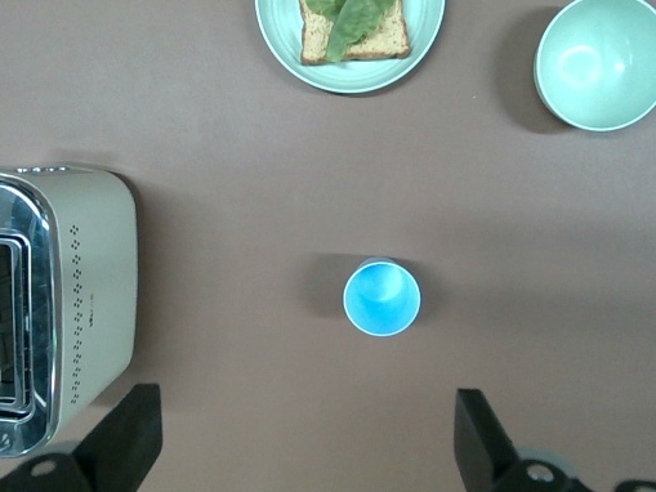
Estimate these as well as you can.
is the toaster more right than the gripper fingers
No.
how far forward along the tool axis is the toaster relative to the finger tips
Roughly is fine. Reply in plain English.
Moving straight along its axis, the tool tip reaches the level of the toaster after 25 centimeters.
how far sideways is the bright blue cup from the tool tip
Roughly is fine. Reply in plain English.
Lining my fingers up with the bright blue cup takes a sideways move of 6 centimeters right.
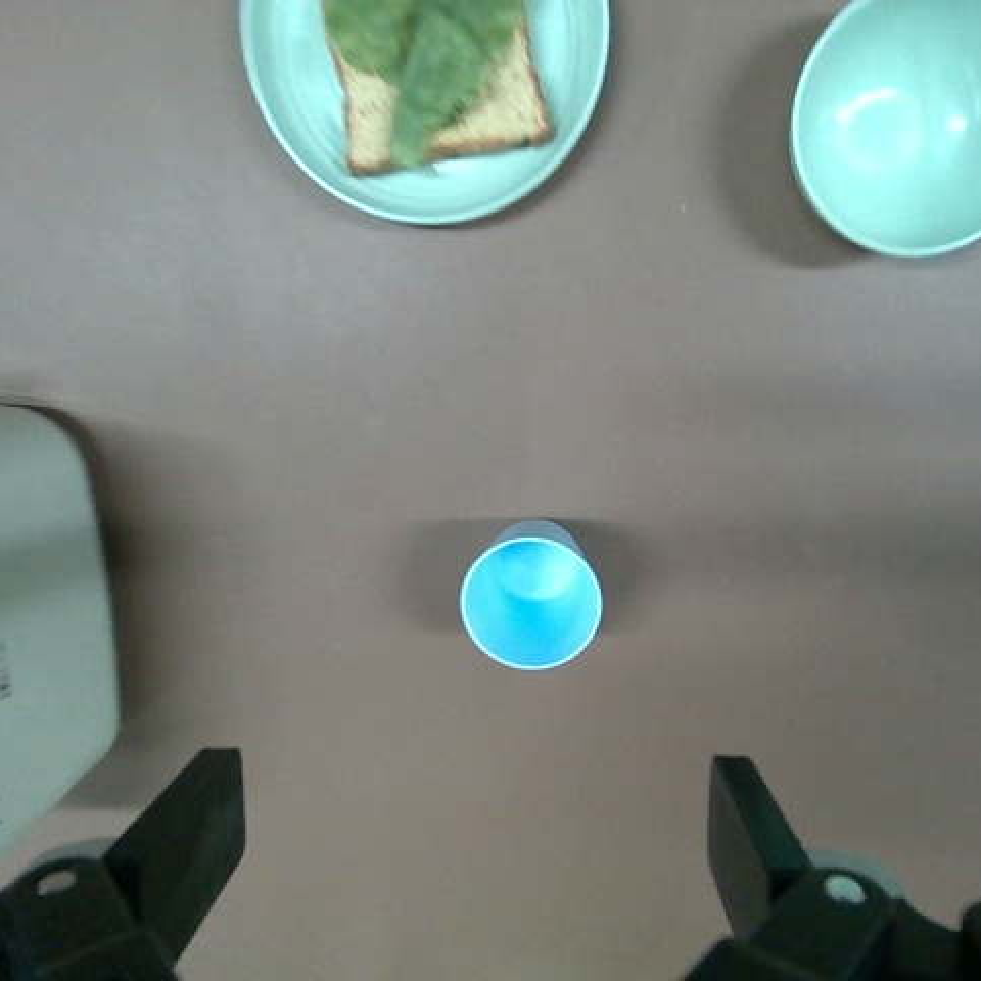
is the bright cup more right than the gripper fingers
Yes.
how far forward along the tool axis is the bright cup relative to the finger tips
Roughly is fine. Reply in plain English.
Moving straight along its axis, the tool tip reaches the level of the bright cup after 34 centimeters.
